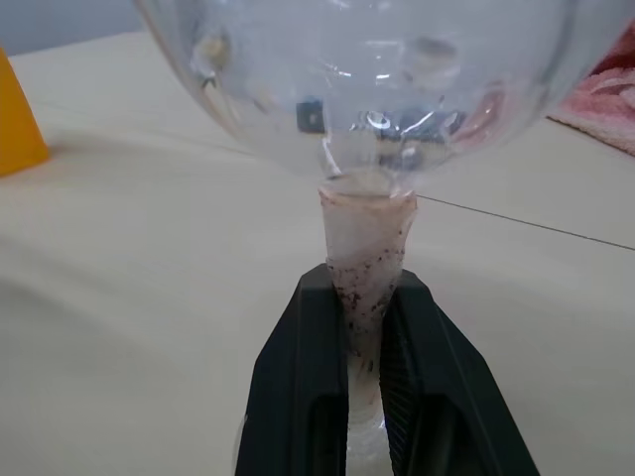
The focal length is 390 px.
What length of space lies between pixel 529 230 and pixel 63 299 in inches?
8.82

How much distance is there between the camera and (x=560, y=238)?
189mm

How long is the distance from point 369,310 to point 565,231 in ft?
0.547

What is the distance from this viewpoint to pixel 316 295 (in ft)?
0.240

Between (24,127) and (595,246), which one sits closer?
(595,246)

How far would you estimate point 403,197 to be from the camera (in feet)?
0.215

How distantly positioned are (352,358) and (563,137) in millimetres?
288

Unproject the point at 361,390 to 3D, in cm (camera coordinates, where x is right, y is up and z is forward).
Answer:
(1.0, -3.1, 8.0)

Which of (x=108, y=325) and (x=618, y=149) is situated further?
(x=618, y=149)

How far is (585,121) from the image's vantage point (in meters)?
0.295

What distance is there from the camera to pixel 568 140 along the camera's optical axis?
0.914 ft

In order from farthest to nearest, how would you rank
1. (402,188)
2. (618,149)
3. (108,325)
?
(618,149), (108,325), (402,188)

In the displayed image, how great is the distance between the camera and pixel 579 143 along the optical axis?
0.275 meters

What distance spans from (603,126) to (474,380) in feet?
1.026

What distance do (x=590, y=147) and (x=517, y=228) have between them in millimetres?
129

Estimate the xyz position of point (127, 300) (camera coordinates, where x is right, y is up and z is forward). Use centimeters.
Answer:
(-8.1, -2.7, 17.1)

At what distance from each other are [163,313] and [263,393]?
117 mm

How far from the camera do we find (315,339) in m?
0.064

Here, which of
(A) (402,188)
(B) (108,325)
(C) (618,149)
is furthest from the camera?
(C) (618,149)

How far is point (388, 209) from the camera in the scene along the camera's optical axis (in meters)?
0.066

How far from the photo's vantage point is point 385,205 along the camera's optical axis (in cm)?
6.5

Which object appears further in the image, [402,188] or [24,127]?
[24,127]

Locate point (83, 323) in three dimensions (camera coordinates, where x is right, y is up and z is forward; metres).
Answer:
(-0.095, -0.035, 0.162)
